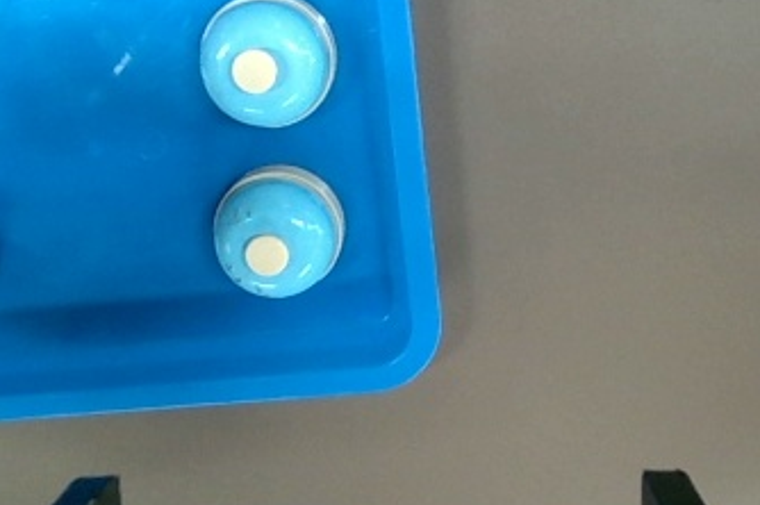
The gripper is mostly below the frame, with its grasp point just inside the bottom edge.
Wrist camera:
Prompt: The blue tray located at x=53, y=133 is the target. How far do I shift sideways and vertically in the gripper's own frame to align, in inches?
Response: Left by 7.1 inches, then up by 1.8 inches

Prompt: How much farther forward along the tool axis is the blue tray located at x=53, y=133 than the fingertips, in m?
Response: 0.284 meters

